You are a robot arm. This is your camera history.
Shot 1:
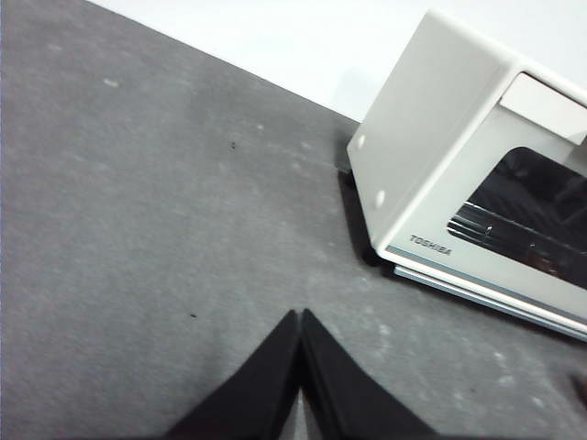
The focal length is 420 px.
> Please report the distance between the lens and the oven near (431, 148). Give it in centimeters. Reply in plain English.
From the lens, the oven near (431, 148) is about 33.0 cm away.
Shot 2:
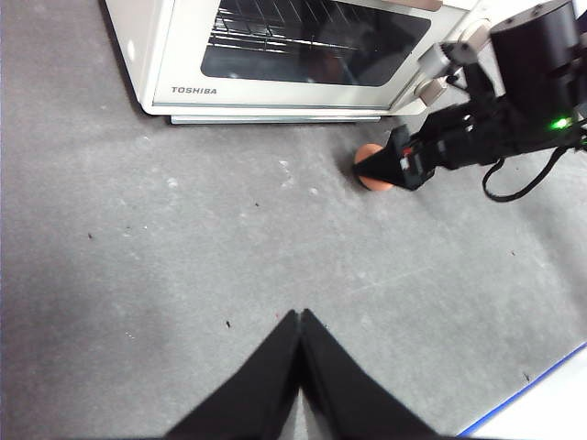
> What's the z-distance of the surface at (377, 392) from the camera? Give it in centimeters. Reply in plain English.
The distance between the lens and the surface at (377, 392) is 7.5 cm.
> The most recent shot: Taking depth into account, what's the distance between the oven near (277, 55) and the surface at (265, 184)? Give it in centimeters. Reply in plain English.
The Euclidean distance from the oven near (277, 55) to the surface at (265, 184) measures 12.1 cm.
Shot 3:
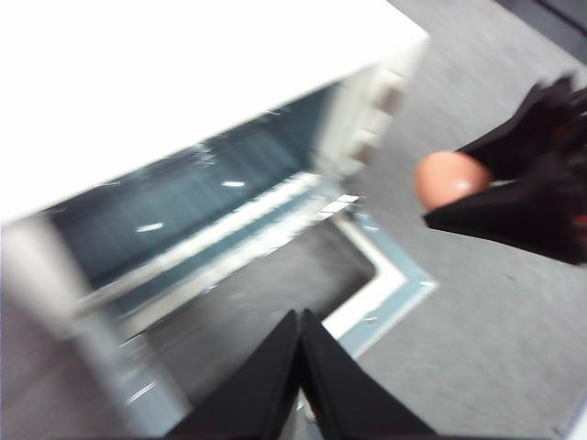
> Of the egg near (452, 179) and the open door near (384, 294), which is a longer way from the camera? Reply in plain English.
From the camera's viewpoint, the farther of the egg near (452, 179) and the open door near (384, 294) is the open door.
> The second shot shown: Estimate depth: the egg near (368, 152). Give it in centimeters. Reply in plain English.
The depth of the egg near (368, 152) is 47.0 cm.
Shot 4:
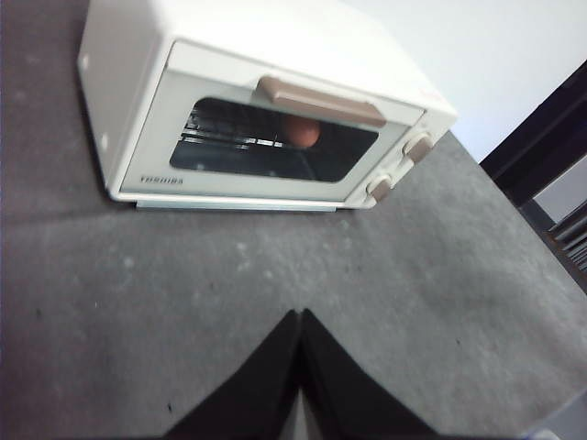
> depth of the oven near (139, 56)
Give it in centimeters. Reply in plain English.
The distance from the camera to the oven near (139, 56) is 31.8 cm.
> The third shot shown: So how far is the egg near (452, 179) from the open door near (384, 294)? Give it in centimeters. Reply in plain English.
In the real scene, the egg near (452, 179) and the open door near (384, 294) are separated by 20.5 cm, point to point.
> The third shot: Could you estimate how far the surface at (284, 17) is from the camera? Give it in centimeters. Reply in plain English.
Along the camera's viewing axis, the surface at (284, 17) is 32.8 cm out.
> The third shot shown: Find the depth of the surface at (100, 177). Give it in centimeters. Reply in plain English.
The z-distance from the camera to the surface at (100, 177) is 23.0 cm.
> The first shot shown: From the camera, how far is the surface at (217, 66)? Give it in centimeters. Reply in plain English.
The surface at (217, 66) has a depth from the camera of 64.1 cm.
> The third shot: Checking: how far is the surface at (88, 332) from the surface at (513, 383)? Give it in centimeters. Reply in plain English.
The actual distance between the surface at (88, 332) and the surface at (513, 383) is close to 41.4 cm.
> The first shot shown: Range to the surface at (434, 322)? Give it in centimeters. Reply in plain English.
The distance between the lens and the surface at (434, 322) is 36.7 cm.
